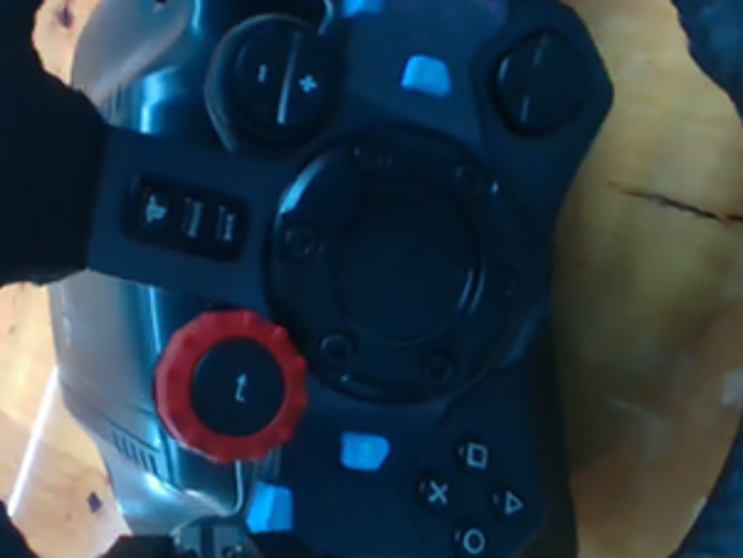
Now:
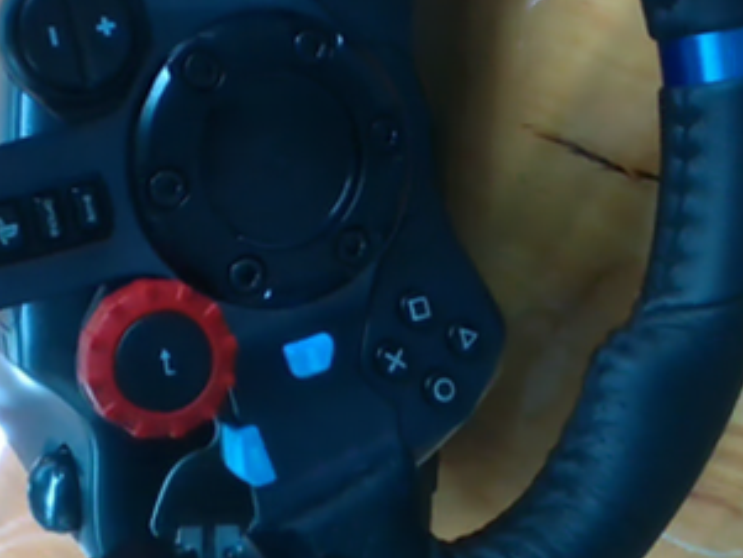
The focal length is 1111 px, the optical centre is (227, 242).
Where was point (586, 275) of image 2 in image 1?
[692, 321]
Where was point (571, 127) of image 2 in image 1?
[654, 180]
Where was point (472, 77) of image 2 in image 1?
hidden
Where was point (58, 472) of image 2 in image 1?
out of view
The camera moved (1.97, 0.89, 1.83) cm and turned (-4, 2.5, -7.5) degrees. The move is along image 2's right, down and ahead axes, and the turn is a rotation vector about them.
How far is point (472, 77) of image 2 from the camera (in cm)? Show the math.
In image 1: hidden, so can't triangulate
Depth: about 39.8 cm
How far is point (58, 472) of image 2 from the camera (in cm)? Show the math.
In image 1: out of view, so can't triangulate
Depth: about 33.7 cm
